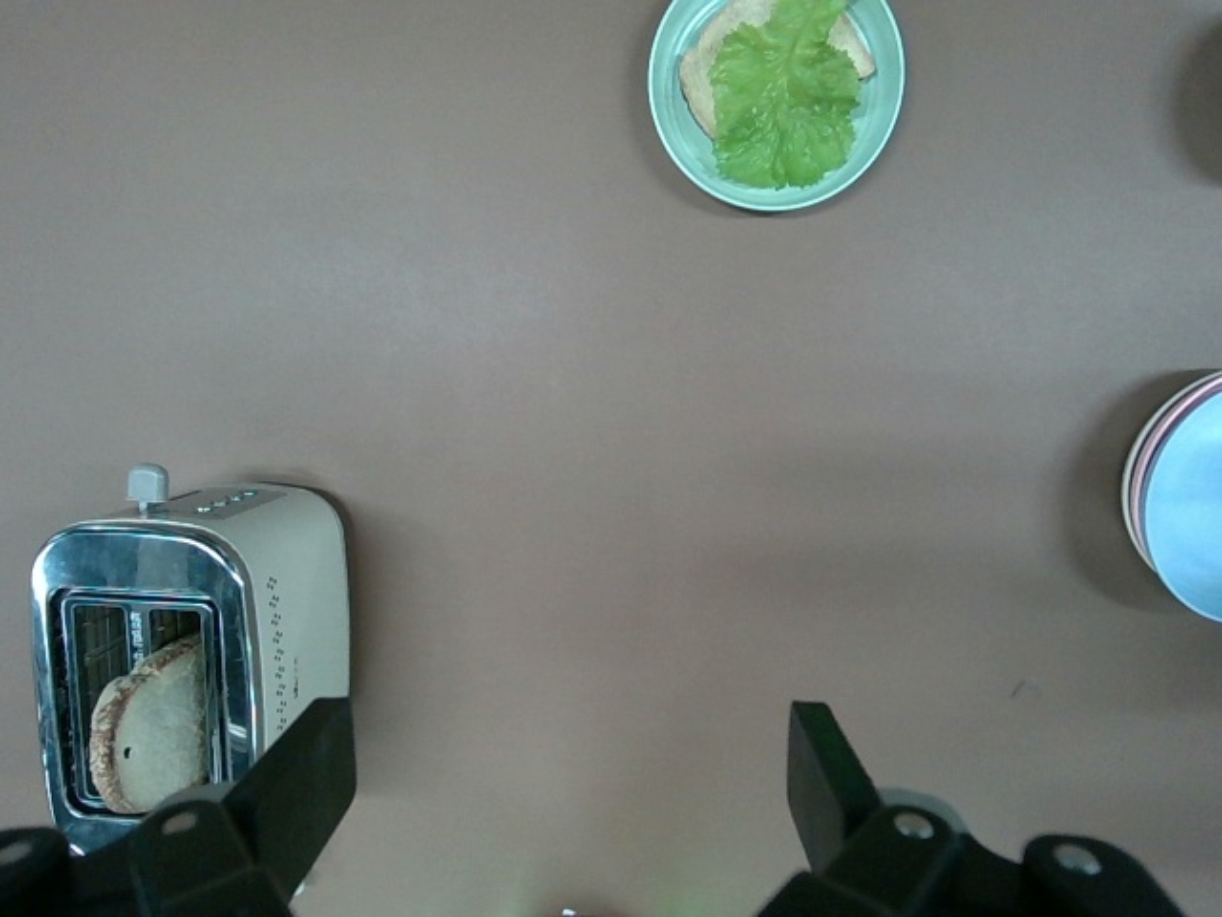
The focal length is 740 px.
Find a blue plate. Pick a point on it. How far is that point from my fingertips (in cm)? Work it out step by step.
Where the fingertips would meet: pixel (570, 746), depth ≈ 16.4 cm
Blue plate: pixel (1186, 476), depth ≈ 60.6 cm
Forward = object depth - fingertip depth = 60.6 - 16.4 = 44.2 cm
Right of the fingertips ≈ 48.1 cm
Down from the fingertips ≈ -5.4 cm
Distance = sqrt(forward^2 + right^2 + down^2) = sqrt(44.2^2 + 48.1^2 + (-5.4)^2) = 65.5 cm
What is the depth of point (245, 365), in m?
0.640
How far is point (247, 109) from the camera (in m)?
0.610
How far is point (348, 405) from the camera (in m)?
0.642
